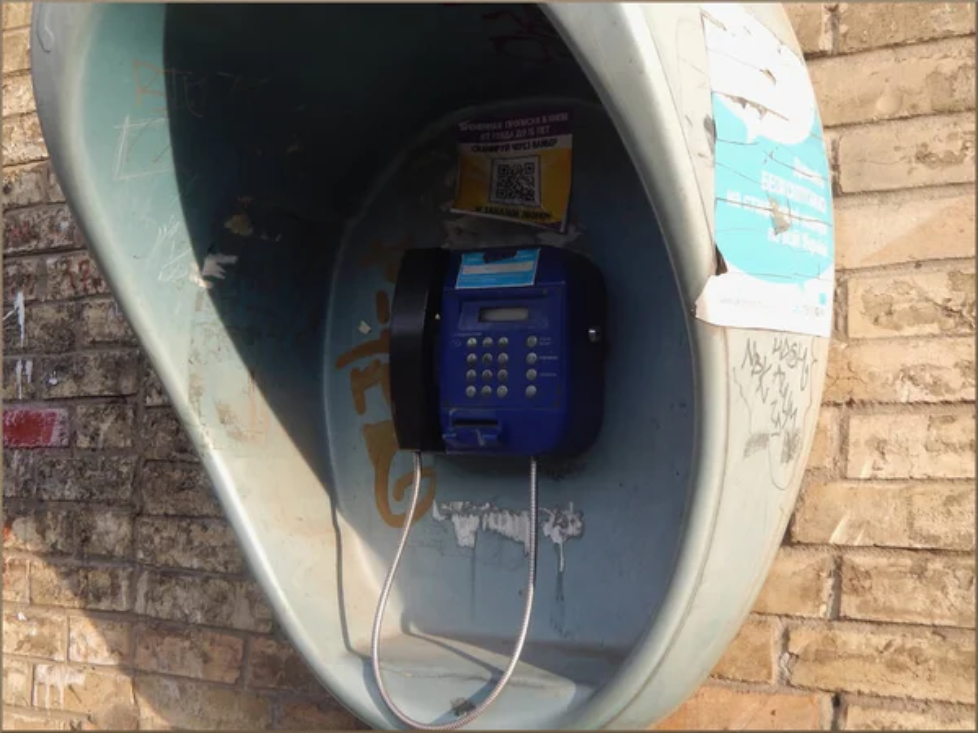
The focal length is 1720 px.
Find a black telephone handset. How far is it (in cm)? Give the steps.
Location: (416, 349)
Endpoints: (414, 450), (419, 250)
Size in pixels = √((419 − 414)² + (450 − 250)²) = 200 px
True size ≈ 22.4 cm
Distance = focal length × true size ÷ size in pixels = 1720 × 22.4 ÷ 200 = 192.6 cm
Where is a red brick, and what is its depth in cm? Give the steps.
Location: (90, 375)
Endpoints: (39, 378), (139, 372)
Size in pixels = √((139 − 39)² + (378 − 372)²) = 100 px
True size ≈ 14.3 cm
Distance = focal length × true size ÷ size in pixels = 1720 × 14.3 ÷ 100 = 246.0 cm
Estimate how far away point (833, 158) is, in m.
1.929
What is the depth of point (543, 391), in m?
1.848
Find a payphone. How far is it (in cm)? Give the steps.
Location: (494, 377)
Endpoints: (429, 728), (517, 250)
Size in pixels = √((517 − 429)² + (728 − 250)²) = 486 px
True size ≈ 53.3 cm
Distance = focal length × true size ÷ size in pixels = 1720 × 53.3 ÷ 486 = 188.6 cm
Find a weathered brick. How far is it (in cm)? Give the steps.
Location: (884, 662)
Endpoints: (789, 655), (973, 668)
Size in pixels = √((973 − 789)² + (668 − 655)²) = 184 px
True size ≈ 20.1 cm
Distance = focal length × true size ÷ size in pixels = 1720 × 20.1 ÷ 184 = 187.9 cm
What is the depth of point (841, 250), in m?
1.923
